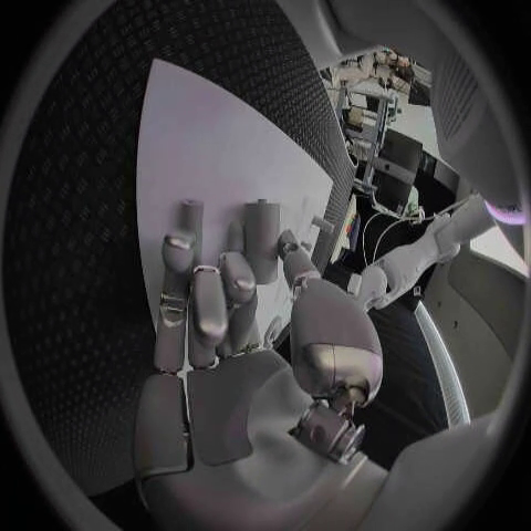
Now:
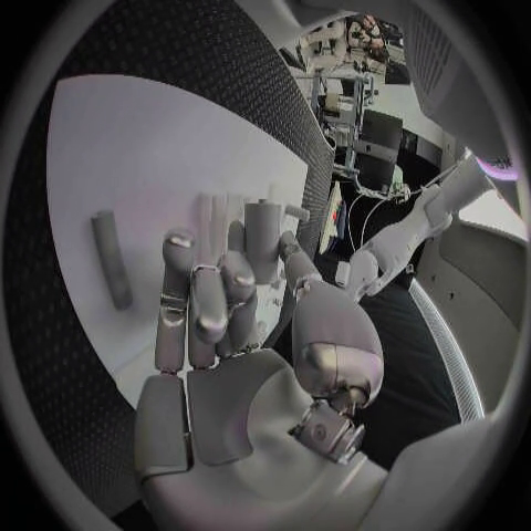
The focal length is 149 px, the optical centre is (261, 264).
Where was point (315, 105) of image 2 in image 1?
[339, 118]
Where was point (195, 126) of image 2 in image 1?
[258, 141]
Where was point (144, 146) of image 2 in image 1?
[221, 150]
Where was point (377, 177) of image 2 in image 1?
[394, 197]
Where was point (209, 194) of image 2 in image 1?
[261, 199]
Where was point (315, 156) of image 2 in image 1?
[338, 170]
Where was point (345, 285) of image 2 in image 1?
[355, 296]
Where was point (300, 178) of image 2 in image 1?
[325, 192]
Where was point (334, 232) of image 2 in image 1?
[346, 244]
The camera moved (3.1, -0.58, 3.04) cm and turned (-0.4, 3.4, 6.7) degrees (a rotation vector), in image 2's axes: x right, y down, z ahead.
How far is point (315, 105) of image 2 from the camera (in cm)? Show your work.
Match in image 1: (339, 118)
Lens distortion: too large to triangulate
Estimated depth ≈ 82.4 cm
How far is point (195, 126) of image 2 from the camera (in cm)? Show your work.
Match in image 1: (258, 141)
Lens distortion: too large to triangulate
Estimated depth ≈ 9.0 cm
